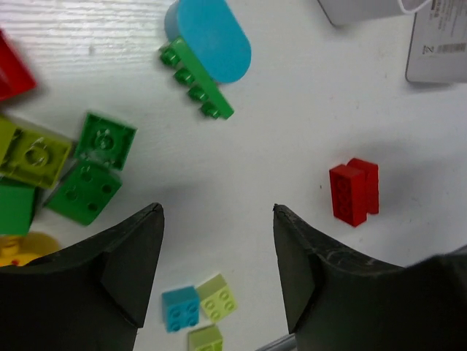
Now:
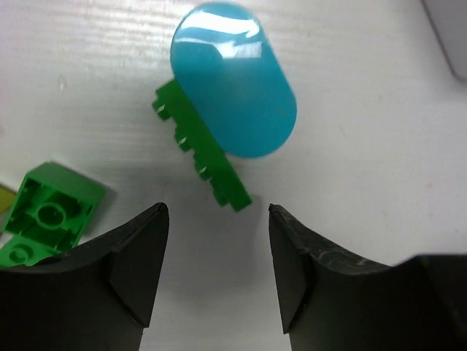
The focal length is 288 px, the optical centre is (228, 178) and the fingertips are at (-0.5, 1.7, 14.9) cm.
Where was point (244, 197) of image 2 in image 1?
[229, 109]
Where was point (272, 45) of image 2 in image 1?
[230, 8]
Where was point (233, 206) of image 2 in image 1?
[224, 116]
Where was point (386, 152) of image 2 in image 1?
[303, 78]
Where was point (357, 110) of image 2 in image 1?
[281, 51]
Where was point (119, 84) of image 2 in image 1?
[131, 48]
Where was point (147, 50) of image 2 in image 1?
[147, 23]
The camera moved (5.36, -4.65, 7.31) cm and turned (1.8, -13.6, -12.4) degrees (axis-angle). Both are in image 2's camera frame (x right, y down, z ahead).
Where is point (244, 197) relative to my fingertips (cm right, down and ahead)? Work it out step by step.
In image 1: (229, 109)
Lens distortion: small
Corrected for the turn = (229, 109) rotated by (-1.8, 13.6, 12.4) degrees = (312, 126)
Disparity in y = 126 - 197 = -71 px
Pixels from centre = 126 - 178 = -52 px
Depth = (focal length × move down - pixels from centre × move ahead) / disparity = (288 × (-4.65) - (-52) × 7.31) / (-71) = (-1339.2 - (-380.12)) / (-71) = -959.08 / (-71) = 13.5 cm
Right of the camera = (x - centre x) × depth / focal length = (244 - 228) × 13.5 / 288 = 0.8 cm
Down from the camera = (y - centre y) × depth / focal length = (197 - 178) × 13.5 / 288 = 0.9 cm
From the fingertips = (right, down, depth) - fingertips = (0.8, 0.9, 13.5) - (-0.5, 1.7, 14.9) = (1.3, -0.8, -1.4) cm
Between the fingers? maybe
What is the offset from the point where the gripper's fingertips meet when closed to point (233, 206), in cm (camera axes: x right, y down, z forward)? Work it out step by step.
In image 1: (224, 116)
Lens distortion: small
Corrected for the turn = (224, 116) rotated by (-1.8, 13.6, 12.4) degrees = (306, 132)
Disparity in y = 132 - 206 = -74 px
Pixels from centre = 132 - 178 = -46 px
Depth = (focal length × move down - pixels from centre × move ahead) / disparity = (288 × (-4.65) - (-46) × 7.31) / (-74) = (-1339.2 - (-336.26)) / (-74) = -1002.94 / (-74) = 13.6 cm
Right of the camera = (x - centre x) × depth / focal length = (233 - 228) × 13.6 / 288 = 0.2 cm
Down from the camera = (y - centre y) × depth / focal length = (206 - 178) × 13.6 / 288 = 1.3 cm
From the fingertips = (right, down, depth) - fingertips = (0.2, 1.3, 13.6) - (-0.5, 1.7, 14.9) = (0.7, -0.4, -1.3) cm
Between the fingers? maybe
